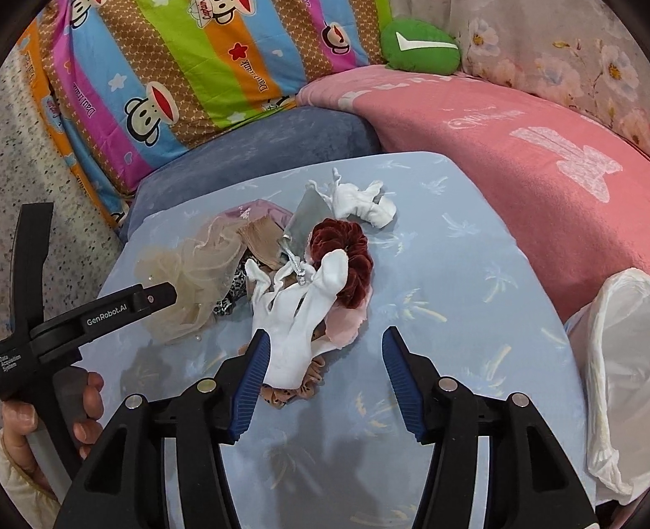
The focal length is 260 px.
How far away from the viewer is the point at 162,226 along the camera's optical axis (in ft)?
1.447

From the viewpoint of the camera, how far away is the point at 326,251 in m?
0.206

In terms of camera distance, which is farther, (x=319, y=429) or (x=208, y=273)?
(x=208, y=273)

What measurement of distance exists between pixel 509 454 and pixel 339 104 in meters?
0.830

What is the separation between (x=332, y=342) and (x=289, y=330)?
0.112 ft

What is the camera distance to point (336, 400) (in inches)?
6.95

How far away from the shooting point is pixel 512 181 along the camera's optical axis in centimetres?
30.1

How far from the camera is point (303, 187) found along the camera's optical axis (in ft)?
1.271

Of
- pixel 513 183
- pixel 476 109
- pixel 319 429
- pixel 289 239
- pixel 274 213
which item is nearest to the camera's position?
pixel 319 429

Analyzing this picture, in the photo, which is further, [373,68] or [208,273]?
[373,68]

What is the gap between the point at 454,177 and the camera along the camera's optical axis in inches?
13.28

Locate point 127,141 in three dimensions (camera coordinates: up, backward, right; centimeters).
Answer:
(41.7, -60.4, -65.5)

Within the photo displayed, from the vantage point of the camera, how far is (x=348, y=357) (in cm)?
19.8

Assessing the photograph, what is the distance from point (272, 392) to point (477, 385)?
158 mm

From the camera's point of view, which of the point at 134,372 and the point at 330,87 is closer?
the point at 134,372

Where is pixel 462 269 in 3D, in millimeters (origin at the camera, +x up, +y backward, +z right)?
(-4, -230, 135)

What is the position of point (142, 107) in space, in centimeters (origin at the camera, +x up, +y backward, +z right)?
(51.6, -57.0, -59.0)

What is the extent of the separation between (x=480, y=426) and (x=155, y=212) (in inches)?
26.33

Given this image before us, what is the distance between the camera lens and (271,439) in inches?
6.38

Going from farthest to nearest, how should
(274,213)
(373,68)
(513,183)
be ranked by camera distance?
1. (373,68)
2. (513,183)
3. (274,213)

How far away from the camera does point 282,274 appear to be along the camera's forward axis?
0.196m

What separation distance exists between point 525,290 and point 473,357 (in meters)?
0.094

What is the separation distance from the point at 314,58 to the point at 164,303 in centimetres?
100.8
